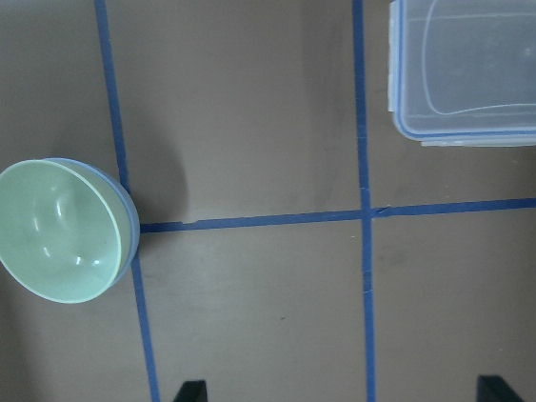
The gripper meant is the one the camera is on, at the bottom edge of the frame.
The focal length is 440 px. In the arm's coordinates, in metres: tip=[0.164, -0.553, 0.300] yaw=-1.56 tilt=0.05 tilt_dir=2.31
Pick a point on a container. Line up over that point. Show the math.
Container: pixel (487, 71)
Spot straight below the gripper: (329, 242)
Error right in the picture: about 0.130 m
Error up in the picture: about 0.151 m
Picture right, in the arm's axes = (cos(yaw), sin(yaw)) = (cos(-1.56), sin(-1.56)) = (0.011, -1.000)
Picture up, in the arm's axes = (-sin(yaw), cos(yaw)) = (1.000, 0.011)
Move = error right * picture right + error up * picture up = 0.130 * (0.011, -1.000) + 0.151 * (1.000, 0.011) = (0.152, -0.128) m
Goal = tip + move = (0.164, -0.553) + (0.152, -0.128) = (0.316, -0.681) m
Length of the move = sqrt(0.152^2 + (-0.128)^2) = 0.199 m
Lined up to begin with (within 0.02 m)? 0.199 >= 0.02, so no
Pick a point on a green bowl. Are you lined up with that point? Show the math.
Green bowl: pixel (67, 237)
Spot straight below the gripper: (329, 242)
Error right in the picture: about -0.272 m
Error up in the picture: about 0.011 m
Picture right, in the arm's axes = (cos(yaw), sin(yaw)) = (cos(-1.56), sin(-1.56)) = (0.011, -1.000)
Picture up, in the arm's axes = (-sin(yaw), cos(yaw)) = (1.000, 0.011)
Move = error right * picture right + error up * picture up = -0.272 * (0.011, -1.000) + 0.011 * (1.000, 0.011) = (0.008, 0.272) m
Goal = tip + move = (0.164, -0.553) + (0.008, 0.272) = (0.172, -0.281) m
Length of the move = sqrt(0.008^2 + 0.272^2) = 0.272 m
Lined up (within 0.02 m)? 0.272 >= 0.02, so no
